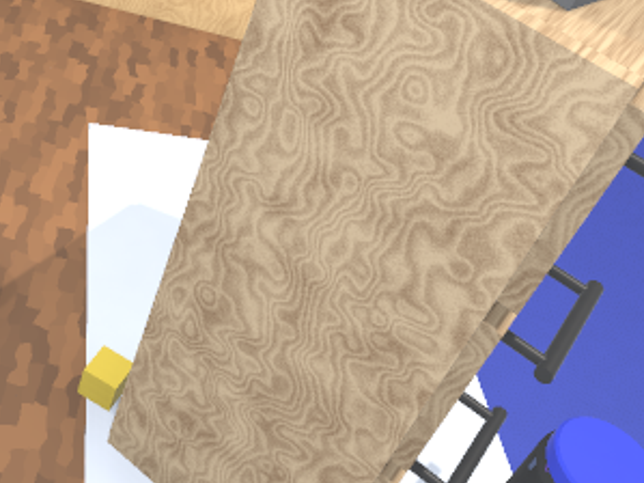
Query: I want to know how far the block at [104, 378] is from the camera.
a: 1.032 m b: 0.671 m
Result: b
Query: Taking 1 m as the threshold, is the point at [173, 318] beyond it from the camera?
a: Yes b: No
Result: b
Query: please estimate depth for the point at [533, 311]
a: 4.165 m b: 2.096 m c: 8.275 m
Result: b
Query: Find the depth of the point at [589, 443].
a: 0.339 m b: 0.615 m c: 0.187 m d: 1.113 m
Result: b
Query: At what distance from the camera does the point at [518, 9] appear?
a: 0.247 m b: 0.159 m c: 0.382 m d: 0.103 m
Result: c
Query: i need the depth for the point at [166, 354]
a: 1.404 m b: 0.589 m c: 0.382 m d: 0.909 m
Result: b
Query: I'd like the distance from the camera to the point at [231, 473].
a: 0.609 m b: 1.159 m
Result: a
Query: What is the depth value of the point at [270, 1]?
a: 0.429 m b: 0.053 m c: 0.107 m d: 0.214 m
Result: a
